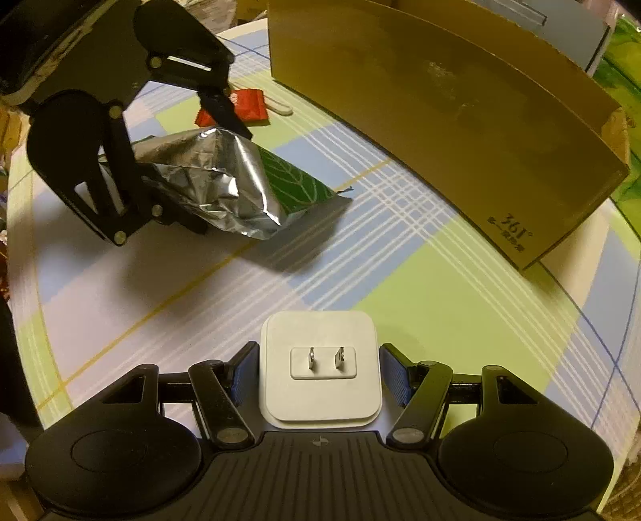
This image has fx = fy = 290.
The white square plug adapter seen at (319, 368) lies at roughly 12.3 cm from the camera.
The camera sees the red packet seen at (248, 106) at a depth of 24.5 cm.
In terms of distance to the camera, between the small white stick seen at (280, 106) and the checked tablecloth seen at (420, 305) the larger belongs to the small white stick.
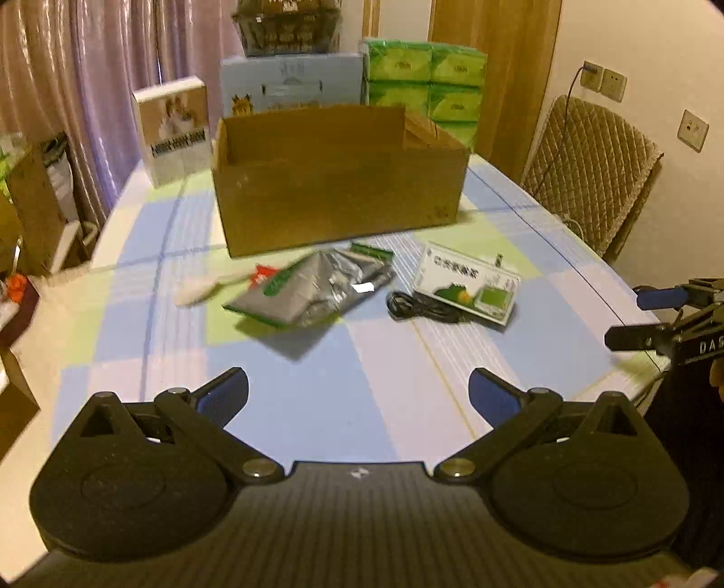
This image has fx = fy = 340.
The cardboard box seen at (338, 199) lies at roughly 41.1 cm from the camera.
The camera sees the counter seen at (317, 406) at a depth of 28.1 cm.
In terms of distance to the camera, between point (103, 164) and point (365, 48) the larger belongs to point (103, 164).
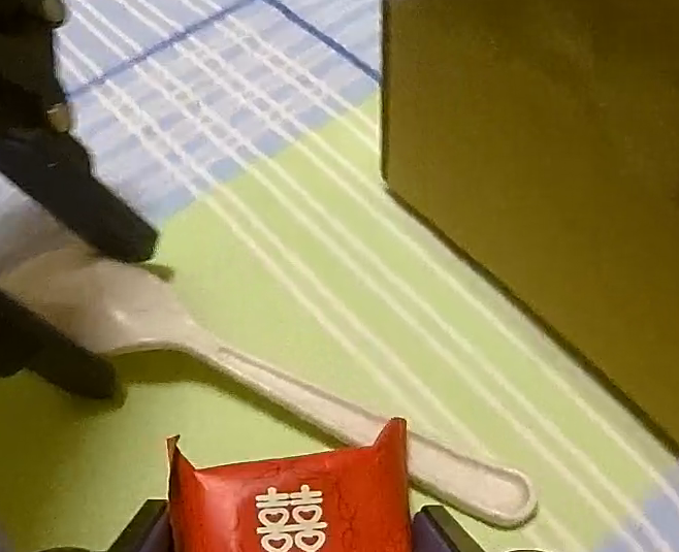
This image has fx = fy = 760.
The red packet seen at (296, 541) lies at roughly 13.1 cm from the camera.
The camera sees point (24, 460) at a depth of 17.0 cm.
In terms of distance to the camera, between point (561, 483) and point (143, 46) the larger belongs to point (143, 46).
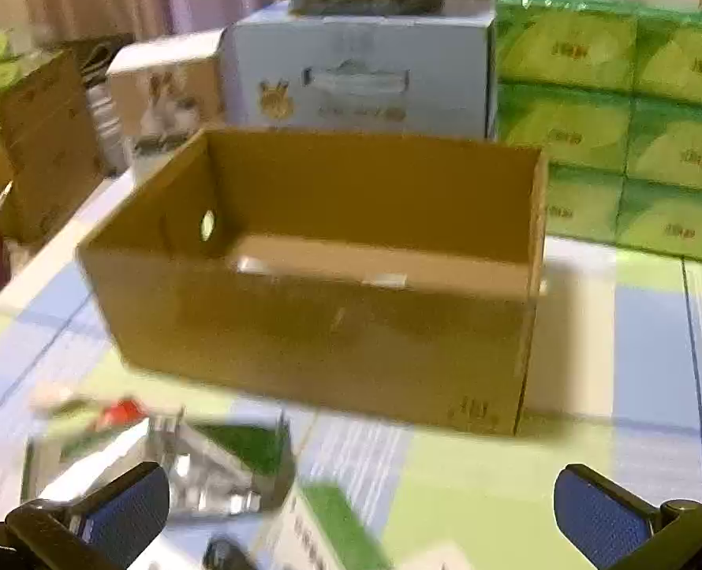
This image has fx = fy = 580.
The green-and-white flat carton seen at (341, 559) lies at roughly 27.9 cm from the camera.
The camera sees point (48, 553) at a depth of 6.9 cm.
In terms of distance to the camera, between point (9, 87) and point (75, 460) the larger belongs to point (9, 87).
